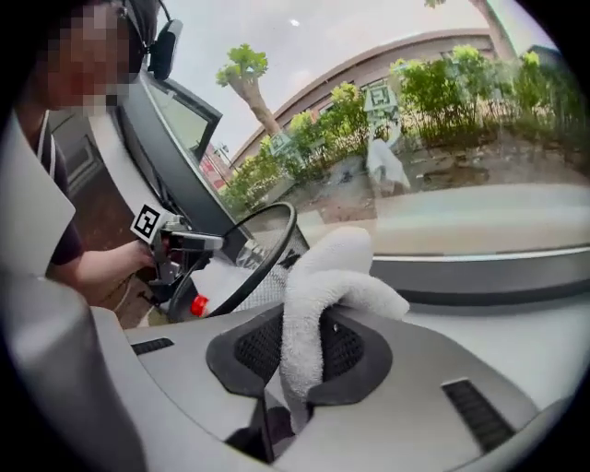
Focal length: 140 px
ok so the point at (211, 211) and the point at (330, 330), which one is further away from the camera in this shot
The point at (211, 211).
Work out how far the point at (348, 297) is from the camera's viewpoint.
Somewhere near 8.8 cm.
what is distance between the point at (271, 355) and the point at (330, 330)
Somewhere around 4.4 cm.
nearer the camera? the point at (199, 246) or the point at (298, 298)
The point at (298, 298), I think.
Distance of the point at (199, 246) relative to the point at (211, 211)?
About 28.9 cm.
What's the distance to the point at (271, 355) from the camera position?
It's 7.7 cm away.
